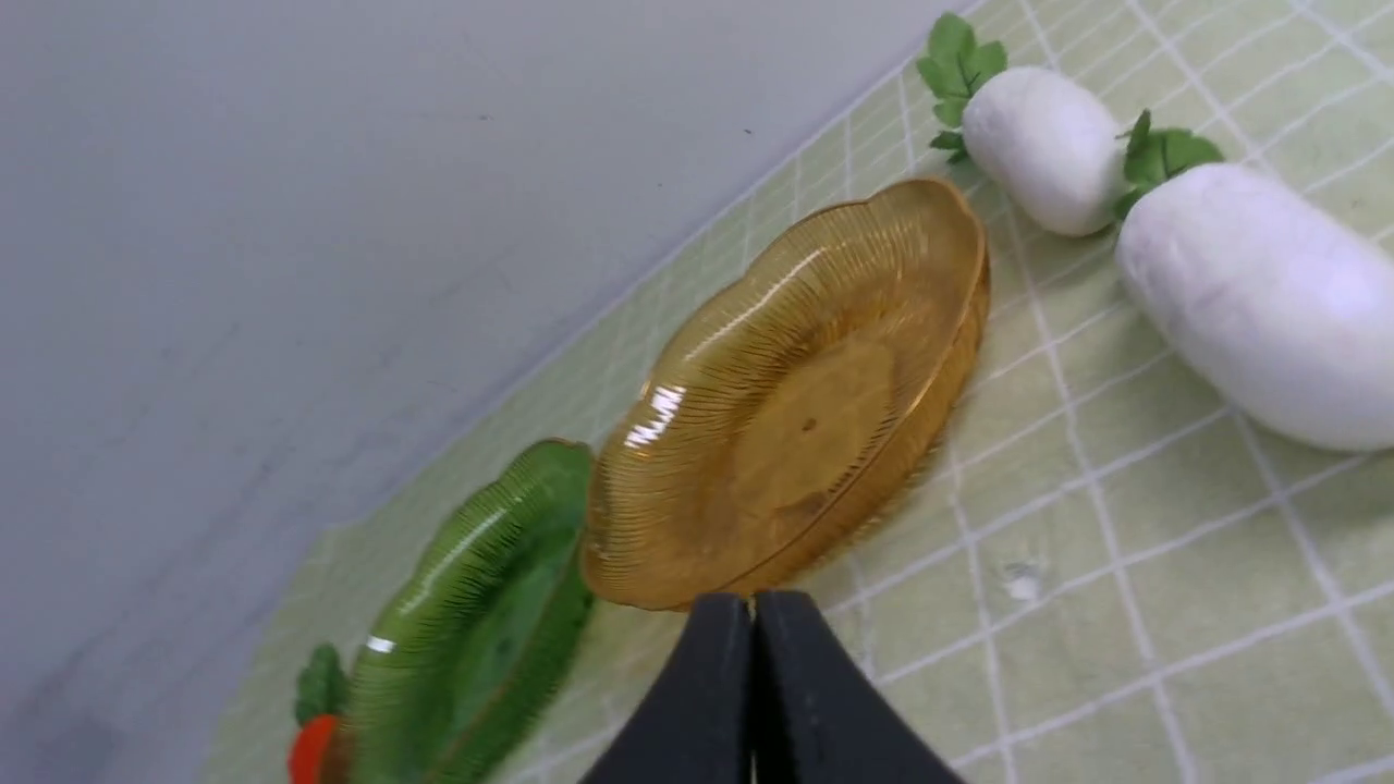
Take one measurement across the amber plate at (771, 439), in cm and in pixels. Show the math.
Real size ≈ 23.9 cm
Edges: (603, 598), (980, 222)
Apparent size = √((980 − 603)² + (598 − 222)²) = 532 px
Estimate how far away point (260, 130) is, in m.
0.84
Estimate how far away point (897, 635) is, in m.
0.36
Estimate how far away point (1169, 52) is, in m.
0.48
